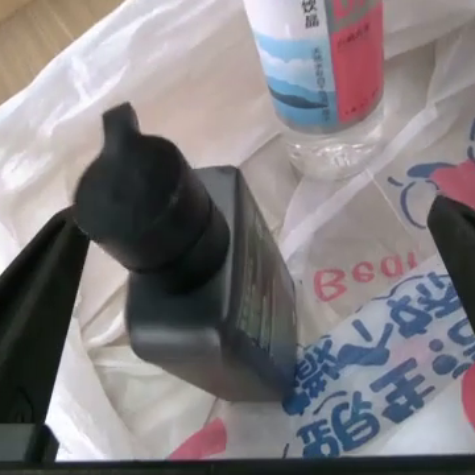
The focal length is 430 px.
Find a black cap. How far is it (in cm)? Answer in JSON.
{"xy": [148, 213], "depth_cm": 10.0}
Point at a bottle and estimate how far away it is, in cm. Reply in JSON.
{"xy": [318, 34], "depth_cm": 16.3}
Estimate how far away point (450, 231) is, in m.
0.11
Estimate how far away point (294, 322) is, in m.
0.20
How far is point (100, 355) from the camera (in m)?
0.22
